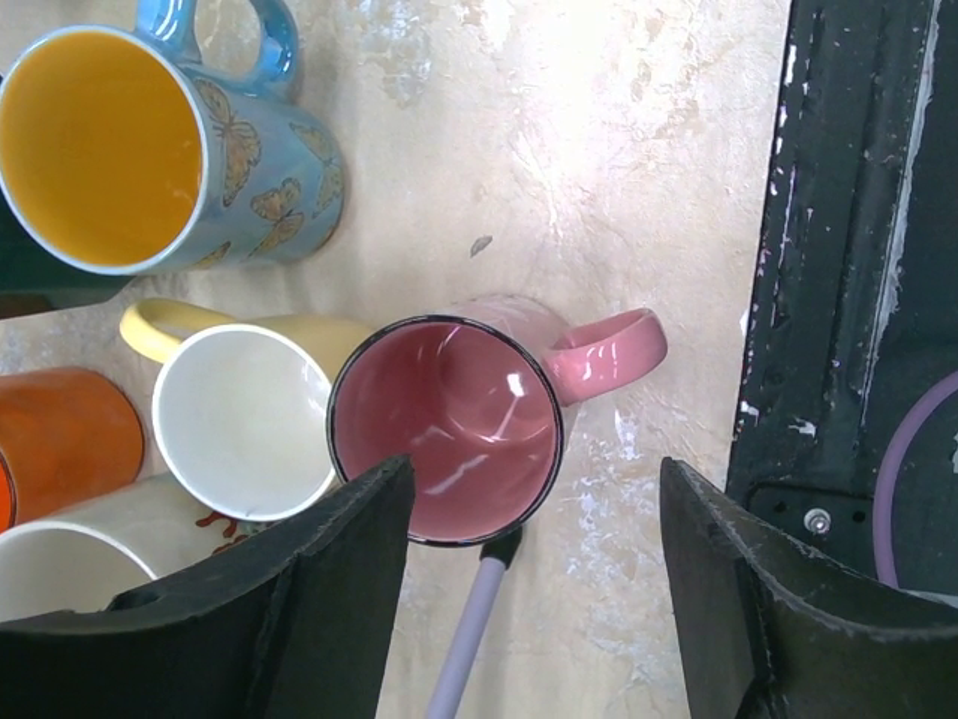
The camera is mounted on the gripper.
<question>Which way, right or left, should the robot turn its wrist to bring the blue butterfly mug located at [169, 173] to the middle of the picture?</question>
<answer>left</answer>
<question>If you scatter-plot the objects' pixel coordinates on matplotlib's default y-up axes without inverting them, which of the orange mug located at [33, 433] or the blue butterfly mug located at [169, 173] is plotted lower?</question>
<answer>the blue butterfly mug</answer>
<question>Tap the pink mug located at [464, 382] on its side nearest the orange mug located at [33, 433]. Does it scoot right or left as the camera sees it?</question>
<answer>right</answer>
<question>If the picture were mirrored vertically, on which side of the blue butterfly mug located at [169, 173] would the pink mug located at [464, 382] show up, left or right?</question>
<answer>right</answer>
